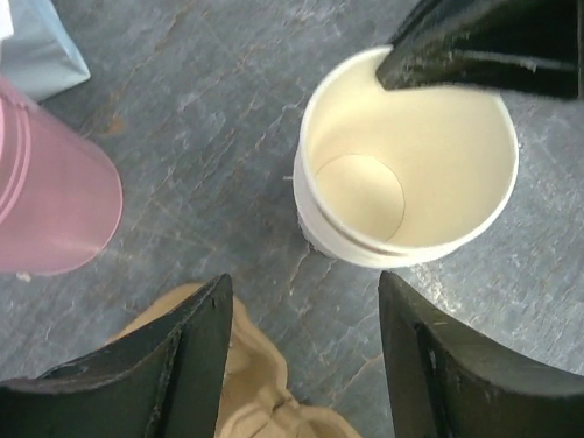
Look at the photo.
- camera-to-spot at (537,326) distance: 0.349m.
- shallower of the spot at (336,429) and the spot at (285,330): The spot at (336,429).
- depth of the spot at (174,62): 0.359m.
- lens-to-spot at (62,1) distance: 0.361m.
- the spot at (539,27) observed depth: 0.150m.
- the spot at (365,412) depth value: 0.334m.
